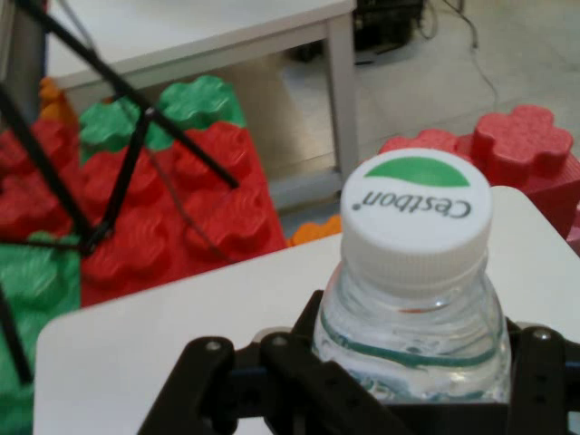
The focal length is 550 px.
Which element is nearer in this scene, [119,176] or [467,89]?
[119,176]

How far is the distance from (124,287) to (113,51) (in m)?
0.528

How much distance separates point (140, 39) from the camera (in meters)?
1.086

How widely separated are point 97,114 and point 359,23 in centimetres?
121.8

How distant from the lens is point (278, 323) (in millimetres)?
593

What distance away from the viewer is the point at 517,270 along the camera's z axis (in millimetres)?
599

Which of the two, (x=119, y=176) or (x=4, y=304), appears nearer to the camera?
(x=4, y=304)

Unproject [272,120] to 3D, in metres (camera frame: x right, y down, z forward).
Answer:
(-0.060, -0.311, 1.771)

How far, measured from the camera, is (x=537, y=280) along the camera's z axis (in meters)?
0.587

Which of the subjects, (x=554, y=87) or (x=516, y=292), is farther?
(x=554, y=87)

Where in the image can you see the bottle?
(412, 350)

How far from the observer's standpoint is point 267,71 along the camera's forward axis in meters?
1.976

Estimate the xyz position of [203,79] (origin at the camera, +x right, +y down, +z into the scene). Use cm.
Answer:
(-16.6, -26.2, 104.4)

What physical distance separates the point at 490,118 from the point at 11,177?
0.763 m

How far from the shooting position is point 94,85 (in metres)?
1.058

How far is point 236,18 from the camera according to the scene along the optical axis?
3.550ft

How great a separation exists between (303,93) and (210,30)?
2.665 feet

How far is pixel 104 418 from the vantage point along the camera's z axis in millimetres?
547
